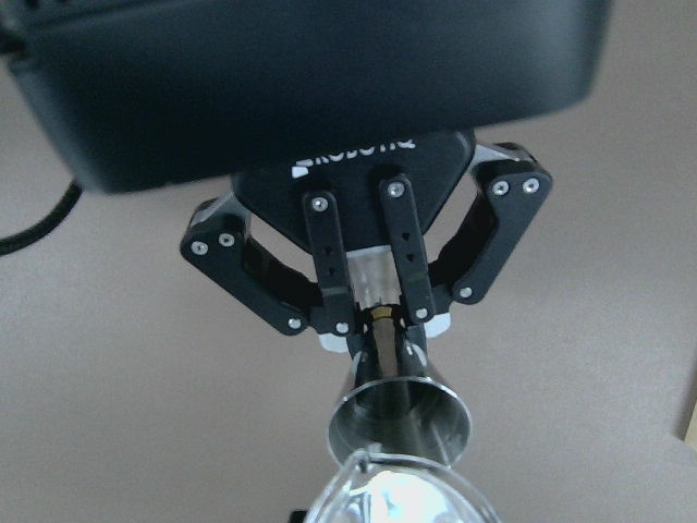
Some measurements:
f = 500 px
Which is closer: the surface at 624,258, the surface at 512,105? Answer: The surface at 512,105.
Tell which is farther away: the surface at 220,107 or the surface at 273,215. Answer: The surface at 273,215.
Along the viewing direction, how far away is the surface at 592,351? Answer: ~38.8 centimetres.
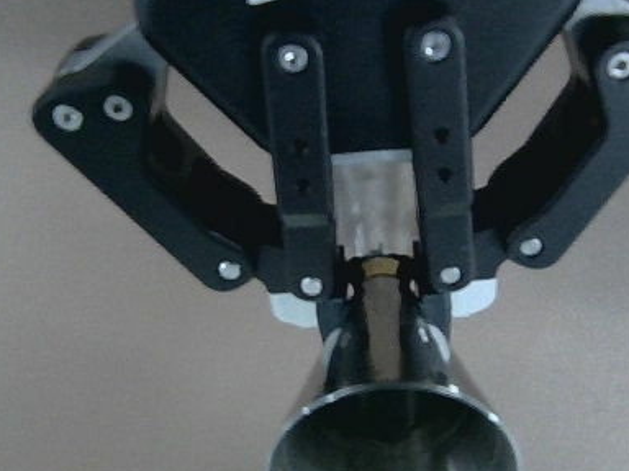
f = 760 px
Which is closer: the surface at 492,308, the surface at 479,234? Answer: The surface at 479,234.
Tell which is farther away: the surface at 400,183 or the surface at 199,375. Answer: The surface at 199,375.
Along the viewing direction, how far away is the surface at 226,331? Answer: ~35.6 centimetres.
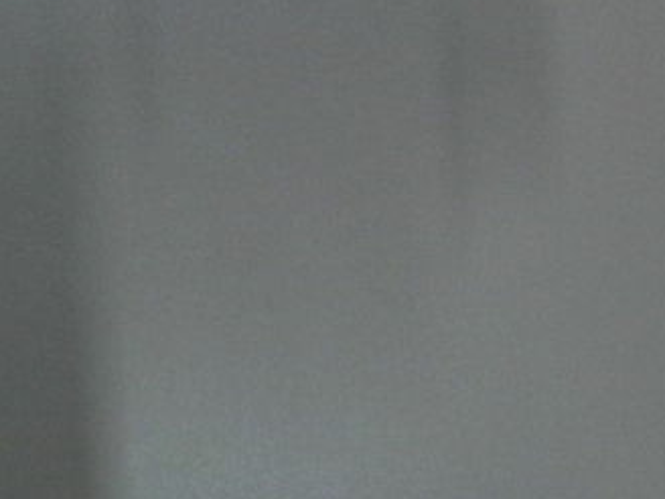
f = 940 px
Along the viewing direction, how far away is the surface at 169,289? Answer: ~31.0 centimetres.
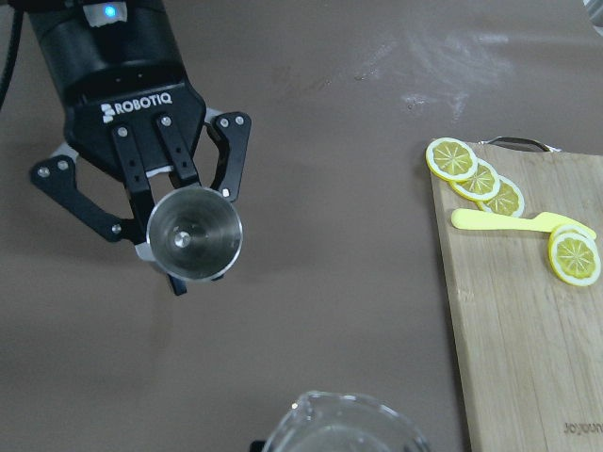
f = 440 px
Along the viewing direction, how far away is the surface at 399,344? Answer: ~41.4 centimetres.
